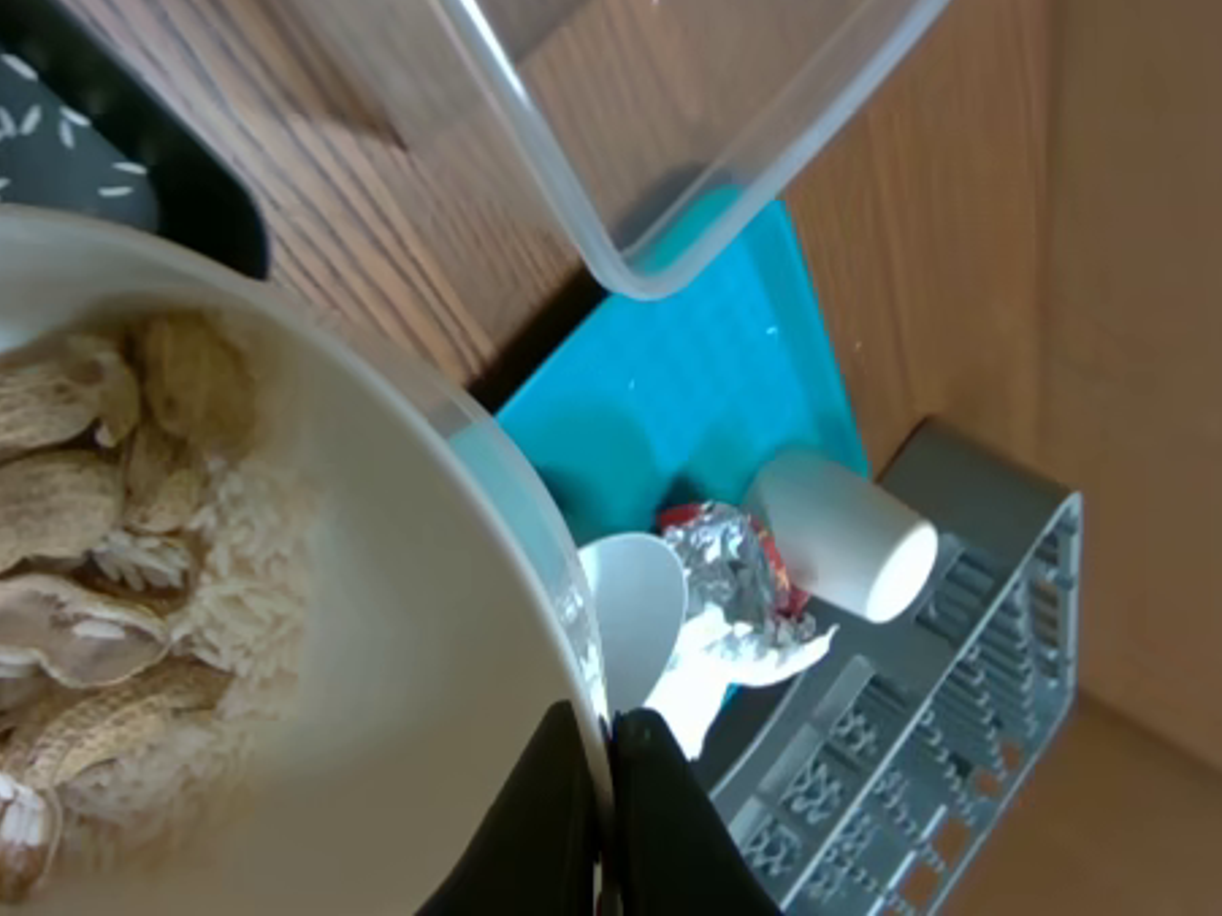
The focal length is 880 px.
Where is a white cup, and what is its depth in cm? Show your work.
Position in the image: (857, 546)
Endpoints: (751, 492), (926, 579)
Size in pixels = √((926 − 751)² + (579 − 492)²) = 195 px
Actual size ≈ 9.7 cm
Distance from the camera = focal length × actual size / size in pixels = 880 × 9.7 / 195 = 43.8 cm
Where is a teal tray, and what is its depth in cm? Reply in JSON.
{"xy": [689, 386], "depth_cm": 39.2}
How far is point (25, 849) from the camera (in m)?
0.13
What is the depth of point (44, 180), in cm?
19.4
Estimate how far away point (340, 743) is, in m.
0.13
